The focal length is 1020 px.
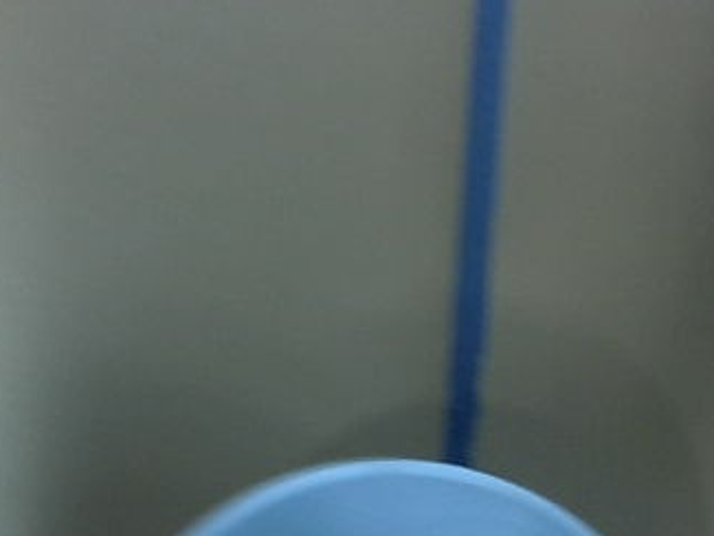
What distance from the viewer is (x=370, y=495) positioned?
24.3 centimetres

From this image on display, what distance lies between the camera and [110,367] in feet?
0.91

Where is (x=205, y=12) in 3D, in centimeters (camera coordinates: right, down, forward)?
(-4.0, -6.8, 28.2)

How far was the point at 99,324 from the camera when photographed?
0.28 m

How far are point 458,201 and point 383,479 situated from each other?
0.286ft

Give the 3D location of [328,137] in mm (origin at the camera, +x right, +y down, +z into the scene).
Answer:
(-8, -36, 283)

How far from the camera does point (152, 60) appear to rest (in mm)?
281

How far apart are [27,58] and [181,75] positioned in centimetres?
4.0

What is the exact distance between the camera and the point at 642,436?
288 millimetres

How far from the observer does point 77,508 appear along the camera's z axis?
0.28m

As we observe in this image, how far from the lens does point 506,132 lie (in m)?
0.29

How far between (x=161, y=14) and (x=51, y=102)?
3.7cm

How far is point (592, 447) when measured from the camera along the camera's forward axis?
28.7 cm

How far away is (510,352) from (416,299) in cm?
3.1

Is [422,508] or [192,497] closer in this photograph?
[422,508]

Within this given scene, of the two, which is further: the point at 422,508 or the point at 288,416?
the point at 288,416

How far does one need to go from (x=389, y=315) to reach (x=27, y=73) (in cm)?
11.5

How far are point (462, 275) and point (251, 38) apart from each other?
0.09 metres

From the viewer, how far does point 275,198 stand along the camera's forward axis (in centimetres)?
28.2

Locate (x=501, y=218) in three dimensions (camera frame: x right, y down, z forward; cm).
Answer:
(4.1, -1.4, 28.6)
